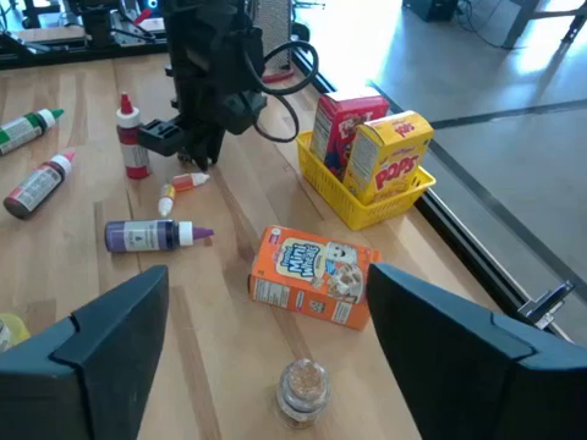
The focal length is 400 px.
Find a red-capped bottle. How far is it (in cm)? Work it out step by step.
Position in the image: (135, 153)
Edges: (122, 93), (140, 177)
Size in the image = √((140 − 122)² + (177 − 93)²) = 86 px
Actual size ≈ 11.2 cm
Distance from the camera = focal length × actual size ÷ size in the image = 400 × 11.2 ÷ 86 = 52.1 cm
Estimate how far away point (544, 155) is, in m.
2.02
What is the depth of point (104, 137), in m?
0.61
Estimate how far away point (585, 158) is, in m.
2.02
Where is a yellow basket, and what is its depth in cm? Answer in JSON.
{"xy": [357, 214], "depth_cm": 46.2}
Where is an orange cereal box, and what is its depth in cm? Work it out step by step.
Position in the image: (308, 276)
Edges: (305, 313), (326, 239)
Size in the image = √((326 − 305)² + (313 − 239)²) = 77 px
Actual size ≈ 8.0 cm
Distance from the camera = focal length × actual size ÷ size in the image = 400 × 8.0 ÷ 77 = 41.6 cm
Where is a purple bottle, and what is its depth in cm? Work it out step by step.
Position in the image: (135, 236)
Edges: (105, 237), (211, 234)
Size in the image = √((211 − 105)² + (237 − 234)²) = 106 px
Actual size ≈ 11.7 cm
Distance from the camera = focal length × actual size ÷ size in the image = 400 × 11.7 ÷ 106 = 44.2 cm
